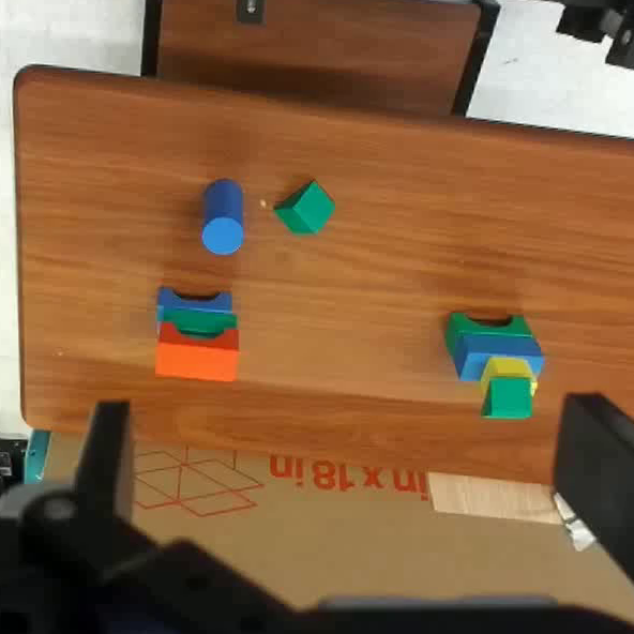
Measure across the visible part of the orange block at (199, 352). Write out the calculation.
True size ≈ 6.4 cm
Endpoints: (158, 348), (238, 356)
Size in the image = √((238 − 158)² + (356 − 348)²) = 80 px
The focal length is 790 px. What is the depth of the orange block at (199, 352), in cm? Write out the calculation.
Depth = focal length × true size / size in the image = 790 × 6.4 / 80 = 63.2 cm
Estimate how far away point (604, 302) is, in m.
0.643
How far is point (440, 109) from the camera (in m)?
1.206
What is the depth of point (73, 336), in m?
0.691
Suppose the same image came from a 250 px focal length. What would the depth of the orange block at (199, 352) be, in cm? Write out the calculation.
Depth = focal length × true size / size in the image = 250 × 6.4 / 80 = 20.0 cm
